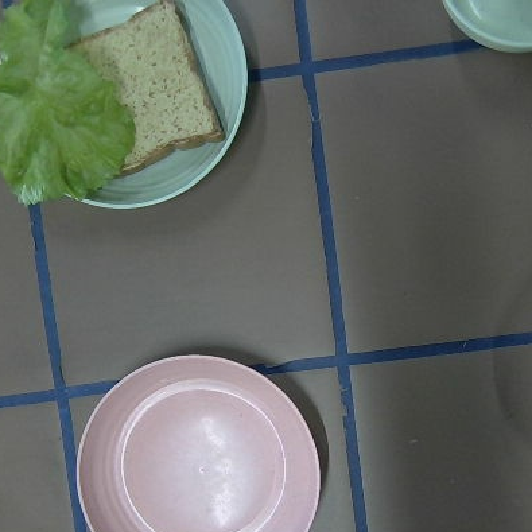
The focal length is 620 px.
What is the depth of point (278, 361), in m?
0.526
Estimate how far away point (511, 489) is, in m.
0.520
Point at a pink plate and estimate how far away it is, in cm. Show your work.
Pixel: (201, 472)
Opposite edges: (91, 419), (308, 530)
Span in the image = √((308 - 91)² + (530 - 419)²) = 244 px
Real span ≈ 20.1 cm
Distance = focal length × real span / span in the image = 620 × 20.1 / 244 = 51.1 cm
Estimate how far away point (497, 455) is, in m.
0.519
